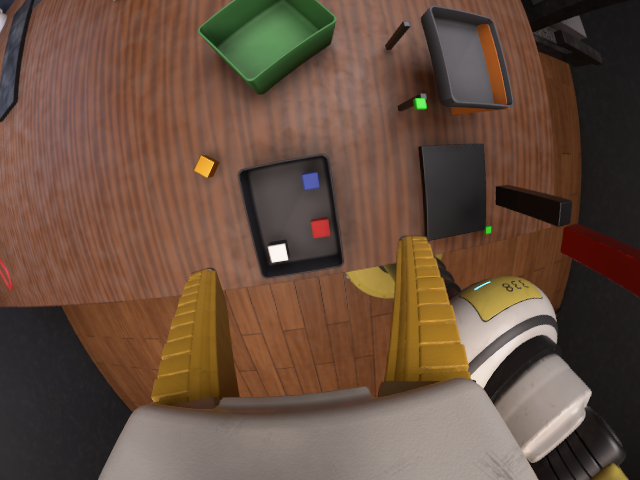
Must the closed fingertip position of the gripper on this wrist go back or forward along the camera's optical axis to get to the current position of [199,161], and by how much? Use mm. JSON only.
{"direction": "forward", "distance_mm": 178}

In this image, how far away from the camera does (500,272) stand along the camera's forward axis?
53.61 inches

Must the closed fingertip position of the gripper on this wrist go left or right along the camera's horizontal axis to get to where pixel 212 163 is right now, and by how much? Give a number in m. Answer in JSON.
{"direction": "left", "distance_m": 0.154}

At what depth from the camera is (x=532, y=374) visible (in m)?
0.23

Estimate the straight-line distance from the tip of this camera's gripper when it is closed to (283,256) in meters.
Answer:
0.24

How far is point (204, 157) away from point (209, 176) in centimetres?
3.1

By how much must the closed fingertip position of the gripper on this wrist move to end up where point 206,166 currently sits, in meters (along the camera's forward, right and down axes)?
(0.181, -0.165, -0.133)

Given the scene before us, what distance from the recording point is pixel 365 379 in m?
1.56

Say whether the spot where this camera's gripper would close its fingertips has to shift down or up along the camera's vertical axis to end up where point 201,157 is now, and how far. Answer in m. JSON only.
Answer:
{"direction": "up", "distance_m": 0.147}

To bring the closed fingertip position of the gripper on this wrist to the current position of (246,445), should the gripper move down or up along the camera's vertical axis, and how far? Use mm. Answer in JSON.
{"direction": "down", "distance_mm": 17}

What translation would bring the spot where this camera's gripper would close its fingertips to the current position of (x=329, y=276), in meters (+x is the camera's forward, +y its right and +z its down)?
(1.132, 0.057, 0.168)

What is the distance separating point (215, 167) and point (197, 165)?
29 mm

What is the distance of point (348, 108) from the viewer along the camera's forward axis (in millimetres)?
356

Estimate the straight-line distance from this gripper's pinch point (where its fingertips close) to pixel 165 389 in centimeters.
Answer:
11.8

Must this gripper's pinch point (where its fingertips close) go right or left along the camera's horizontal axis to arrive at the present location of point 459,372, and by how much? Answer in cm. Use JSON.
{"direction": "right", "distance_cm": 4.4}

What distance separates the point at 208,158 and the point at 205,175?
27mm

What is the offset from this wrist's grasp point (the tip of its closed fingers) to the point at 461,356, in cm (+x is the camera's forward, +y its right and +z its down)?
(-11.0, 4.7, 1.1)

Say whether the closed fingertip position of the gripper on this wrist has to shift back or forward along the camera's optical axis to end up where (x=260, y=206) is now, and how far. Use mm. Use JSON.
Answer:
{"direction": "forward", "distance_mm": 228}

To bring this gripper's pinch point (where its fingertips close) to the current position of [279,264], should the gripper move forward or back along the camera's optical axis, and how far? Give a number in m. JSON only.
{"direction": "forward", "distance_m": 0.256}

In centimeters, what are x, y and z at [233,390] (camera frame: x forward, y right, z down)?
(8.1, -3.3, 5.7)
